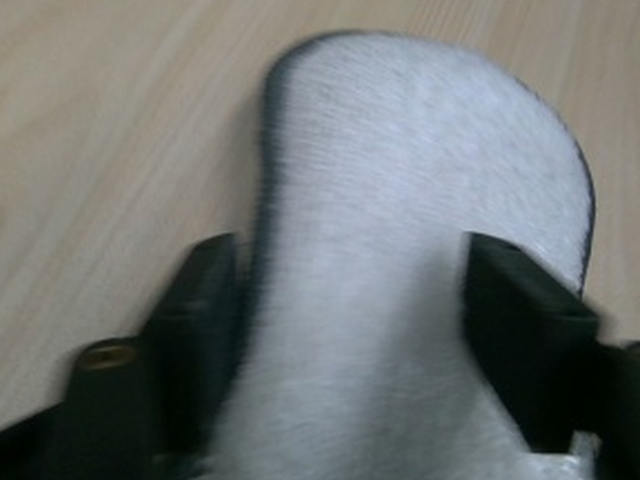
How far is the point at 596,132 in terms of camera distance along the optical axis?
0.16 m

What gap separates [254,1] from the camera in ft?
0.53

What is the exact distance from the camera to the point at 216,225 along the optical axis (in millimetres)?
127

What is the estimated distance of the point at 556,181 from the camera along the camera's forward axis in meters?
0.14

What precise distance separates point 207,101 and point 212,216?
0.124ft

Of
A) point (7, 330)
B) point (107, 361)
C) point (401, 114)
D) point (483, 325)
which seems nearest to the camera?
point (107, 361)

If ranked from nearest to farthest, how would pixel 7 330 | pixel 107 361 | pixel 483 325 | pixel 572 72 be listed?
pixel 107 361 → pixel 483 325 → pixel 7 330 → pixel 572 72

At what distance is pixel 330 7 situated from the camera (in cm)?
16.5

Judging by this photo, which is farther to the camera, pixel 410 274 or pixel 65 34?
pixel 65 34

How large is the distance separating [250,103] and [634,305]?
0.13 metres

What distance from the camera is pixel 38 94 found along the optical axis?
13.4 centimetres

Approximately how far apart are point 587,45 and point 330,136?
0.12m

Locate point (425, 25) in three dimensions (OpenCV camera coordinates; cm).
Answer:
(3.7, -7.5, 16.9)

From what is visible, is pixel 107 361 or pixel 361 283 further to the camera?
pixel 361 283

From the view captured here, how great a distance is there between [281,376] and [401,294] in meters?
0.03

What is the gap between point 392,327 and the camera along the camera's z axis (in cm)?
10.0

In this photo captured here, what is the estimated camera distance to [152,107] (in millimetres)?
138

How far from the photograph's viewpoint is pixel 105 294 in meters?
0.12

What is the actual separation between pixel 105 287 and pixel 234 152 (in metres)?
0.05

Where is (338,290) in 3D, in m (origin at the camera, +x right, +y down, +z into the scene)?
(0.004, 0.010, 0.101)

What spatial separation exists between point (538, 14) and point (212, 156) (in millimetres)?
136

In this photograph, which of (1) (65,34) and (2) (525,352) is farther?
(1) (65,34)

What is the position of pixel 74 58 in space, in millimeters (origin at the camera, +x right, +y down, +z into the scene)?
(-73, -54, 140)
